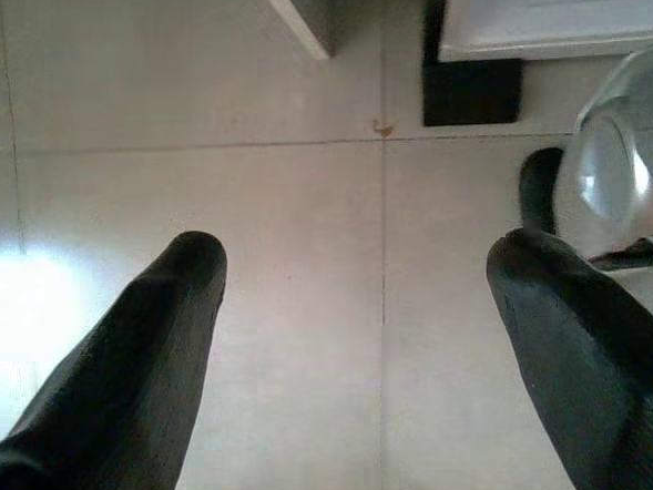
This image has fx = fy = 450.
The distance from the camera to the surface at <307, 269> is 24.2 in.
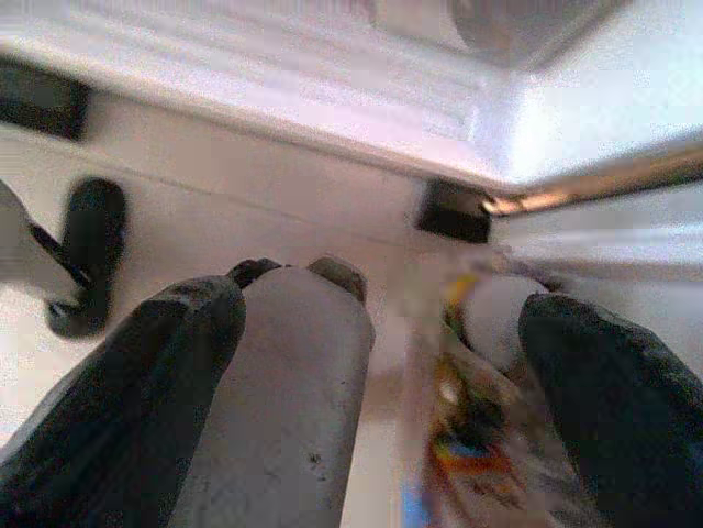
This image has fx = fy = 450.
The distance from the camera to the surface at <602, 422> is 3.0 in.
